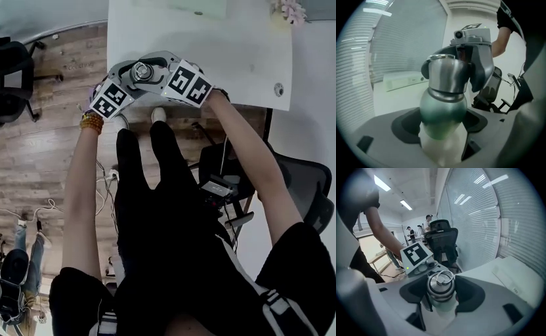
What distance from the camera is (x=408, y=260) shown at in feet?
0.367

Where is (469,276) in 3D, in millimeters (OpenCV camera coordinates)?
(143, 123, 211)

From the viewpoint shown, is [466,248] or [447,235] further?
[466,248]

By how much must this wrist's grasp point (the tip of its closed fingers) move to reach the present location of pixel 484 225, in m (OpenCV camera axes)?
(0.427, -0.309, 0.254)

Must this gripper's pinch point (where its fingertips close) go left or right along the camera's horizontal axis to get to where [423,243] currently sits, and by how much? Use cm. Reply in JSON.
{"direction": "left", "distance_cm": 144.9}

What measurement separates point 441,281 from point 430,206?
4.635 m

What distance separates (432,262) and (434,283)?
6.6 centimetres

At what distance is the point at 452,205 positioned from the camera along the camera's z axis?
2.750 feet

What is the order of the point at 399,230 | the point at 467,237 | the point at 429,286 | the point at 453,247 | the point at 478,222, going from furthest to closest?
1. the point at 399,230
2. the point at 453,247
3. the point at 467,237
4. the point at 478,222
5. the point at 429,286

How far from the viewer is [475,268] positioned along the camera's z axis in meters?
0.242

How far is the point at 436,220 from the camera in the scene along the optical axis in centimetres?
58.1

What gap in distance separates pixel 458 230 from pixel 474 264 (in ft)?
2.300

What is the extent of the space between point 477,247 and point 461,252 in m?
0.454

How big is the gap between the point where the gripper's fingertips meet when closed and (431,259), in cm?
5.0

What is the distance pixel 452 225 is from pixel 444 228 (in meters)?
0.657

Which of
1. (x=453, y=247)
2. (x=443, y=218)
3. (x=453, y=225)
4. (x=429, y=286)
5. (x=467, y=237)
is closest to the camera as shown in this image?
(x=429, y=286)

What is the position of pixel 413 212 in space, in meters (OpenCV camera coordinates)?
(-2.185, -3.029, 2.994)

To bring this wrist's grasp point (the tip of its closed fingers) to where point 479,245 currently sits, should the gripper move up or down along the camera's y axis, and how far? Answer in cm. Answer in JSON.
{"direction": "up", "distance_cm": 12.1}

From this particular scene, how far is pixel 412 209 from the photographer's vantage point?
2.865 meters

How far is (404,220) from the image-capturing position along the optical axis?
310.9 centimetres

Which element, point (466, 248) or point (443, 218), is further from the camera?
point (443, 218)

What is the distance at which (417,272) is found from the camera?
0.124 m

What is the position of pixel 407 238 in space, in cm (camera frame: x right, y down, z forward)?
(-279.1, -106.0, 361.1)

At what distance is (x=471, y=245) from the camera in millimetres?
638

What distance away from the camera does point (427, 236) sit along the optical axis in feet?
2.167

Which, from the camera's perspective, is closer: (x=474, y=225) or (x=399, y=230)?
(x=474, y=225)

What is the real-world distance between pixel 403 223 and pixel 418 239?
195.1 centimetres
